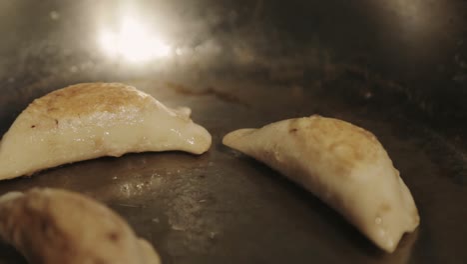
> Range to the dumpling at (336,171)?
31.9 centimeters.
